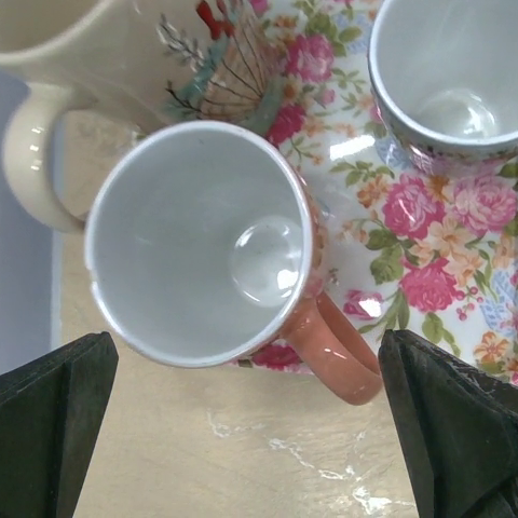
Q1. How far would the fingers have to move in a straight line to touch the cream mug located at (157,64)?
A1. 9.7cm, roughly.

Q2. How far apart sideways are the gripper tips and the floral tray located at (436,231), and in what direction?
A2. Should be 8.8cm to the right.

Q3. The white mug located at (484,64): nearer than 9cm to the end effector's fingertips?
A3. no

